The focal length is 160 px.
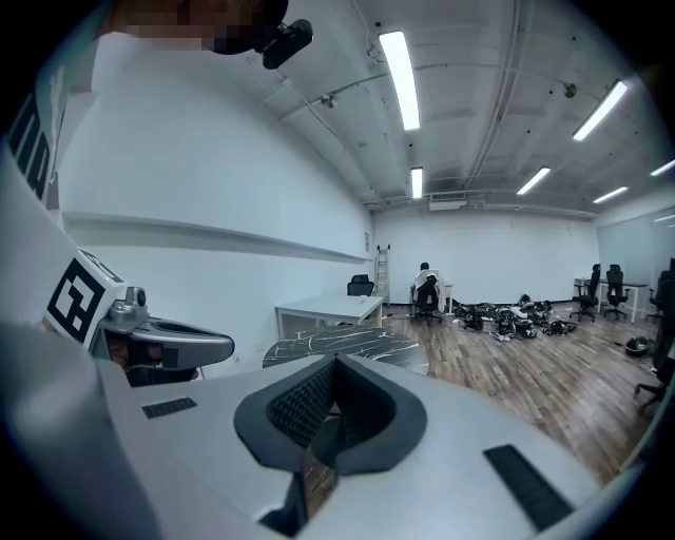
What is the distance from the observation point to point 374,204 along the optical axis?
425.2cm

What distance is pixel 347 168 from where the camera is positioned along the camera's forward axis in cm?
275.9

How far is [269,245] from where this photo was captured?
1626 millimetres

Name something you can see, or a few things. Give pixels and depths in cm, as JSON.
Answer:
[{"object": "table", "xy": [347, 343], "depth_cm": 84.5}]

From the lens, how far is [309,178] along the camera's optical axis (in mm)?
2074

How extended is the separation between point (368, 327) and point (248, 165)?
1767 millimetres

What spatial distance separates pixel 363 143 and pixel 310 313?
9.419 feet

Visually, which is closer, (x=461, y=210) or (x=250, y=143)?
(x=250, y=143)

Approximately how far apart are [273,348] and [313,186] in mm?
2196

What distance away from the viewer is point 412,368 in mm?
560

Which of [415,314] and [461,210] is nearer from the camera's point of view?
[415,314]

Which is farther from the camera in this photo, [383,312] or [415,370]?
[383,312]

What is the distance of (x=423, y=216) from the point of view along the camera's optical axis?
4299mm

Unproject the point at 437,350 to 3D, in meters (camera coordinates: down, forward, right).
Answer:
(1.054, 1.865, 1.363)

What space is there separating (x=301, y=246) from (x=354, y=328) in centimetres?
133.3

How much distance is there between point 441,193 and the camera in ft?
10.811

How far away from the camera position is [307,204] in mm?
2036

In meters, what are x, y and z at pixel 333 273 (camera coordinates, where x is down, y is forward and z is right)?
(-0.010, 2.888, -0.081)
